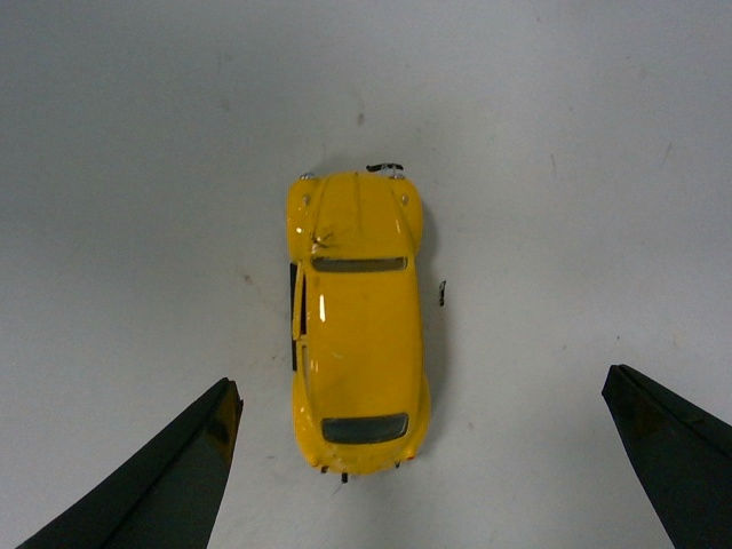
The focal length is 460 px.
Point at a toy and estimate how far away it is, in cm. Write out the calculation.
Location: (355, 223)
Opposite edges: (351, 173), (363, 473)
Size in pixels = √((363 − 351)² + (473 − 173)²) = 300 px
Physical size ≈ 9.5 cm
Distance from the camera = focal length × physical size ÷ size in pixels = 460 × 9.5 ÷ 300 = 14.6 cm
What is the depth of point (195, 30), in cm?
17.5
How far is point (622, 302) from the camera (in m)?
0.193
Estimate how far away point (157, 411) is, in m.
0.157
